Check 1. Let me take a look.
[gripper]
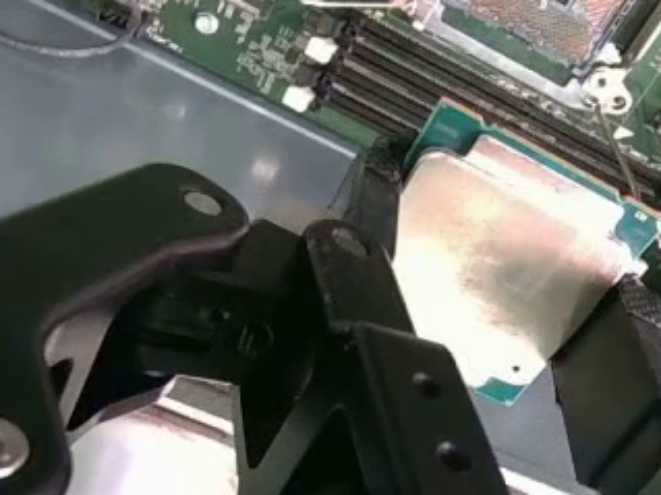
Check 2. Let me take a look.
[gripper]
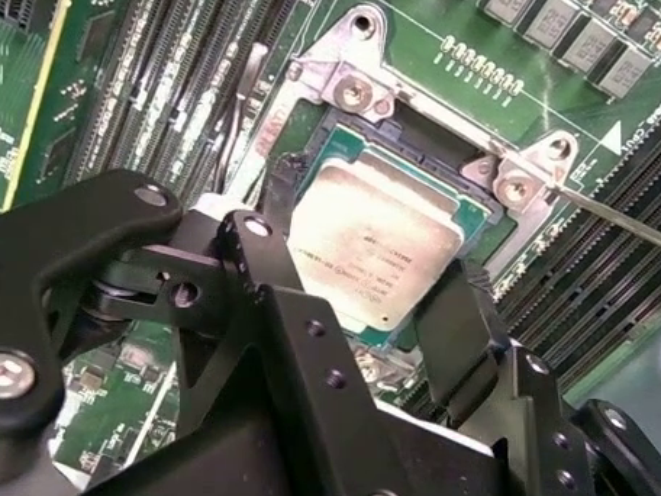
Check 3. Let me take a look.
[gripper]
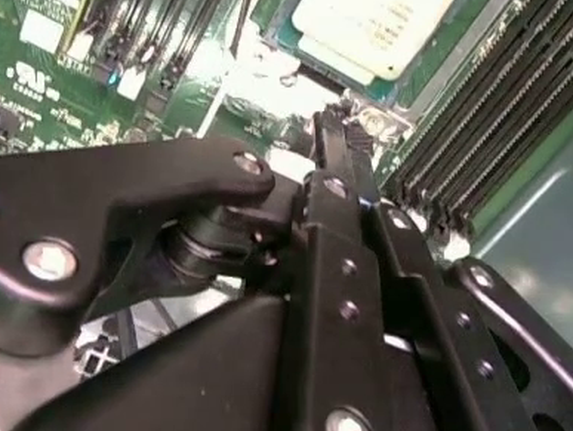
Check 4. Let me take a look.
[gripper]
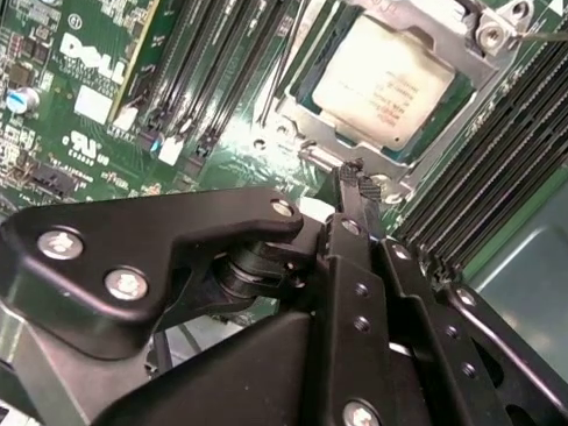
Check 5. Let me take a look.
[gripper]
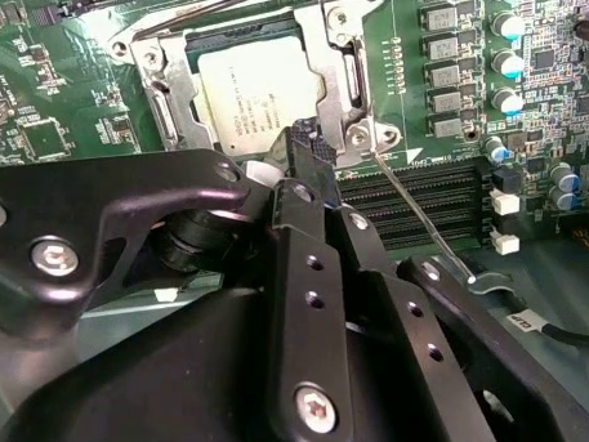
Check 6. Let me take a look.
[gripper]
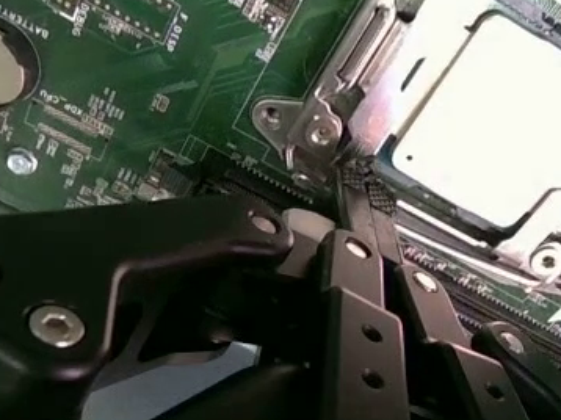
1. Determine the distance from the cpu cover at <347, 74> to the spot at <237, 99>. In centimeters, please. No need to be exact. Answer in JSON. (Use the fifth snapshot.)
{"answer_cm": 4}
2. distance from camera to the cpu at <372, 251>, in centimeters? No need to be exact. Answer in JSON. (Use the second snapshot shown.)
{"answer_cm": 15}
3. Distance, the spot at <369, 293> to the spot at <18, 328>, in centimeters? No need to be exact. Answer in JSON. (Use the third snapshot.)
{"answer_cm": 5}
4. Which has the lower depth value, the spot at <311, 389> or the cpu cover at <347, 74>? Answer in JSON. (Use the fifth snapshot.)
{"answer": "spot at <311, 389>"}
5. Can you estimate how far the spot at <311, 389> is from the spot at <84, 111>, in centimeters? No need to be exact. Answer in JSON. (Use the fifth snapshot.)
{"answer_cm": 17}
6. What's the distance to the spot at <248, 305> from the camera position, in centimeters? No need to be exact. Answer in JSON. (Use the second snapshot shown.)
{"answer_cm": 10}
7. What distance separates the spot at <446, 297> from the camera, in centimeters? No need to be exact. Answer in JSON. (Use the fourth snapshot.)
{"answer_cm": 12}
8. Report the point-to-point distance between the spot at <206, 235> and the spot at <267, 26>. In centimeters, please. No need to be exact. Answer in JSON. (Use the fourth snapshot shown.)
{"answer_cm": 10}
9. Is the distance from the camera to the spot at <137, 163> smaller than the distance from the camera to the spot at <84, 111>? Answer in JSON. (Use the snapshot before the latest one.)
{"answer": true}
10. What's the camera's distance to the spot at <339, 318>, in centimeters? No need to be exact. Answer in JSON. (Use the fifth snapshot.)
{"answer_cm": 9}
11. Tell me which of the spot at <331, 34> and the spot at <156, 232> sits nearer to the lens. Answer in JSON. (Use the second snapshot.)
{"answer": "spot at <156, 232>"}
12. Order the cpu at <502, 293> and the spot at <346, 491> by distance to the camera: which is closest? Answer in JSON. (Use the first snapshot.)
{"answer": "spot at <346, 491>"}
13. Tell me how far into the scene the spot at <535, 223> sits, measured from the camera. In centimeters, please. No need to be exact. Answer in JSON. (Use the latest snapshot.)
{"answer_cm": 16}
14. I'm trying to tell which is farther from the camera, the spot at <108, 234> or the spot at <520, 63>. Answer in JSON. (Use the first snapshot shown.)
{"answer": "spot at <520, 63>"}
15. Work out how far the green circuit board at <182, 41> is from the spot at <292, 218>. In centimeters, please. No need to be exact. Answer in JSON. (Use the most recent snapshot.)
{"answer_cm": 5}
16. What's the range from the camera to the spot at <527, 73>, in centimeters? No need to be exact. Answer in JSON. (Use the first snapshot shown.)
{"answer_cm": 30}
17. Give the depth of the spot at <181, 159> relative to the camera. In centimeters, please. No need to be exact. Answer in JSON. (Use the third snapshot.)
{"answer_cm": 11}
